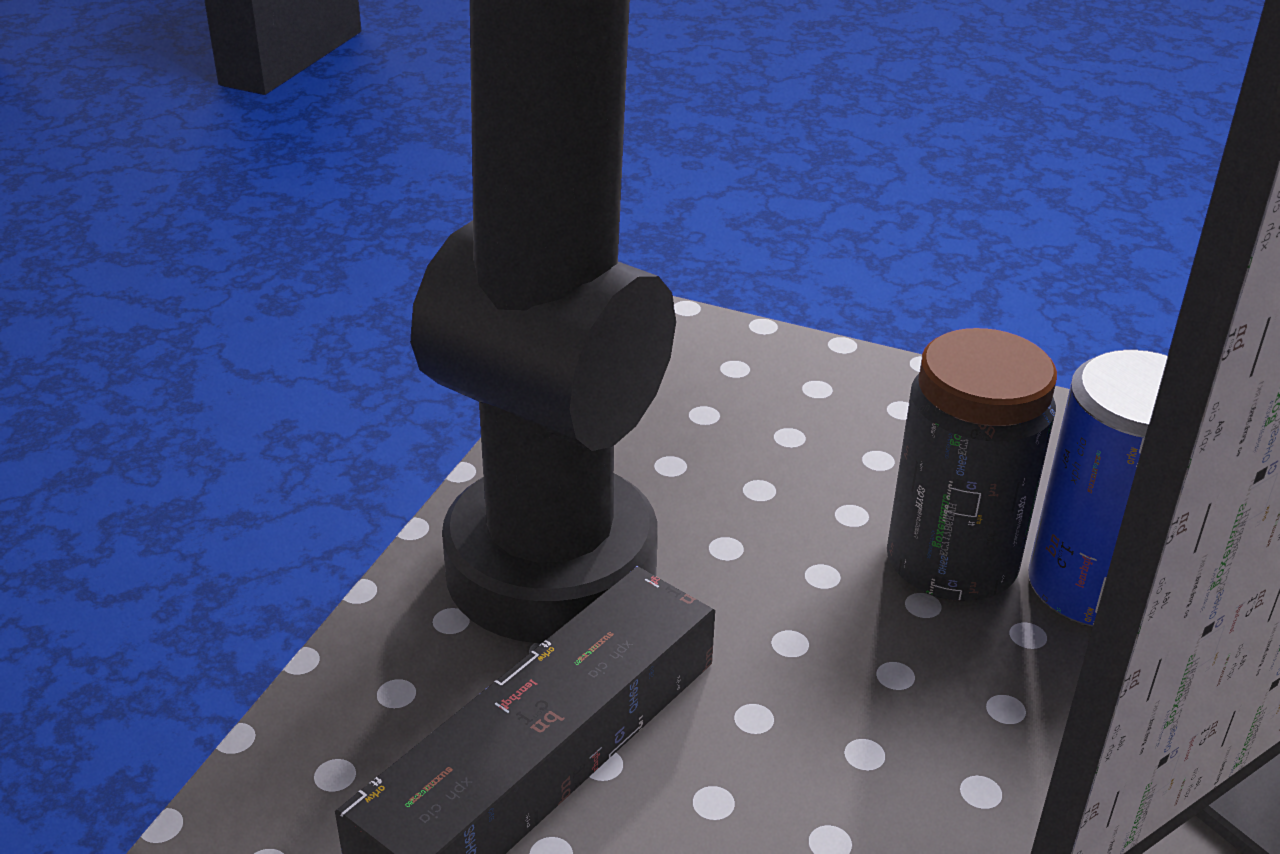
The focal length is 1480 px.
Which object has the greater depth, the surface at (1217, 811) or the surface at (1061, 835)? The surface at (1217, 811).
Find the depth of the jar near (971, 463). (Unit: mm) 668 mm.
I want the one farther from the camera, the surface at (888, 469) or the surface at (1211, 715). The surface at (888, 469).
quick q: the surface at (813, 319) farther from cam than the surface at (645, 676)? Yes.
